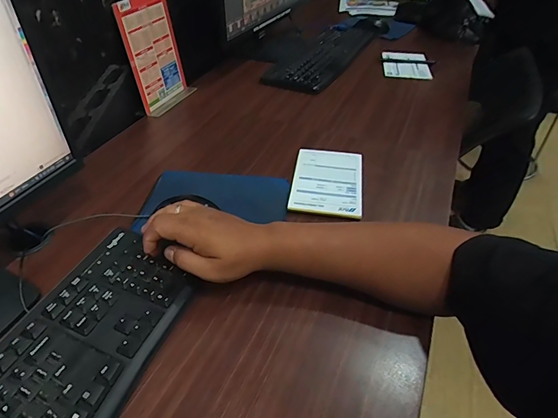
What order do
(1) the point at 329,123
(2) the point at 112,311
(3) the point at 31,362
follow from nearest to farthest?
(3) the point at 31,362 → (2) the point at 112,311 → (1) the point at 329,123

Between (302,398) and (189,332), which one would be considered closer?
(302,398)

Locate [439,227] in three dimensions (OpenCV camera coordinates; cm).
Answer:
(16.9, 2.0, 41.6)

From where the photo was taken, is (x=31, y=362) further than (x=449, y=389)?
No

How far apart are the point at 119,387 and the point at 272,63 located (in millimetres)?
816

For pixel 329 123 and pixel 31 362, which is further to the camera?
pixel 329 123

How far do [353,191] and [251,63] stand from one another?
20.18 inches

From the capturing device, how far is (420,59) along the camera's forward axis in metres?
1.038

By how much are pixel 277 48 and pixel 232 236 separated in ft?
2.474

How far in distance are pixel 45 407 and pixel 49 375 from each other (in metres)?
0.029

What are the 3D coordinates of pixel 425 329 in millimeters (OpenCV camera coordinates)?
(159, 132, 430)

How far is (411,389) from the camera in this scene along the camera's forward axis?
37.2 centimetres

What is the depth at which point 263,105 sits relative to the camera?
32.38 inches

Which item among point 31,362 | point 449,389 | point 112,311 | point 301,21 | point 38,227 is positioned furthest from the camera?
point 301,21

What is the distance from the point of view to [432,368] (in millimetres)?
1119

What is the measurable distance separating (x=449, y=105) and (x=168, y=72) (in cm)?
64.2

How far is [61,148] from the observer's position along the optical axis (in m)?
0.476

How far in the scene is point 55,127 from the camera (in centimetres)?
46.0

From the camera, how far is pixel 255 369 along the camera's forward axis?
0.381m

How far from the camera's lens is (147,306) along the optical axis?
408 millimetres

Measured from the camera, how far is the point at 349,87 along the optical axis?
88.6 centimetres

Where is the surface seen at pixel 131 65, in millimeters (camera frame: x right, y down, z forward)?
(-291, -283, 726)

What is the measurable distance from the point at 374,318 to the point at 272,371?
12.8 cm
